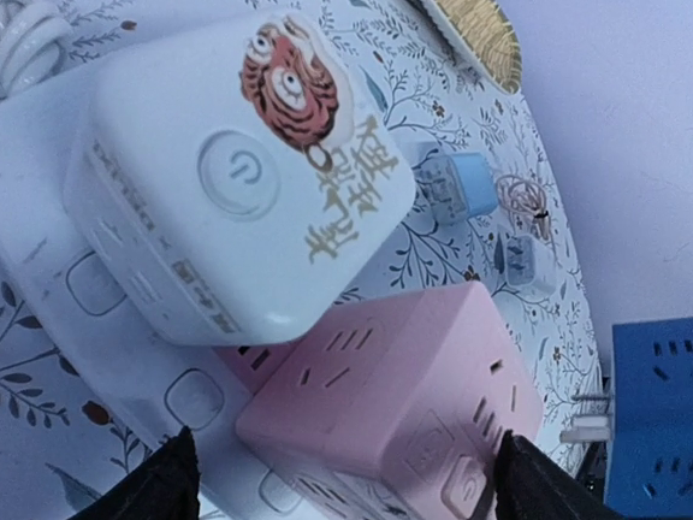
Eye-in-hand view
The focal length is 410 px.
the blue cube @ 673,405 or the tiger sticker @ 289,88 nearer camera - the tiger sticker
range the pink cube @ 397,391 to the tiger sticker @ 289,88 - 2.5 inches
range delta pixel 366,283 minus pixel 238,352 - 3.3 inches
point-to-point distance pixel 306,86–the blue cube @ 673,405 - 5.4 inches
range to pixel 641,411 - 4.0 inches
